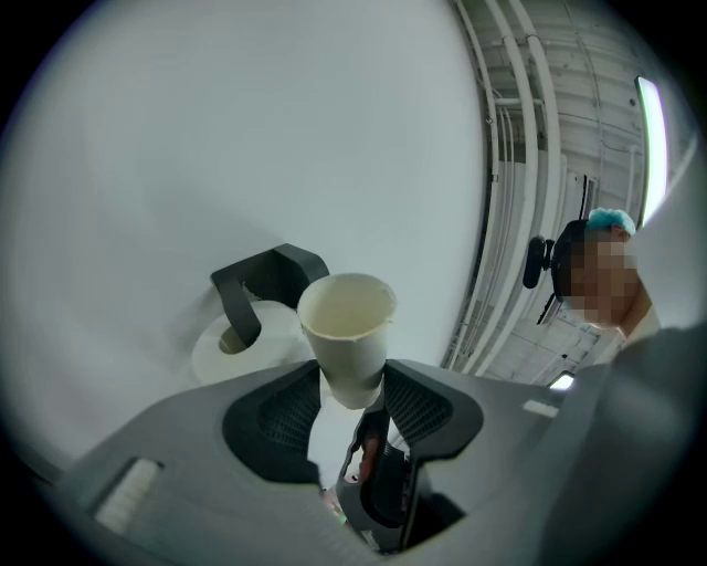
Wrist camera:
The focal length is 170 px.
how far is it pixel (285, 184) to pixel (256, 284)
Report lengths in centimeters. 13.4 cm
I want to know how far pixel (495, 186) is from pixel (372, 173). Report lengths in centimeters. 135.9 cm
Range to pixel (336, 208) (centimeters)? 25.0 cm
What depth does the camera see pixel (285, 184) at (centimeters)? 18.8 cm
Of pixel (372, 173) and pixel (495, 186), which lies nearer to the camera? pixel (372, 173)
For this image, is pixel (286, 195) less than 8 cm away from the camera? no
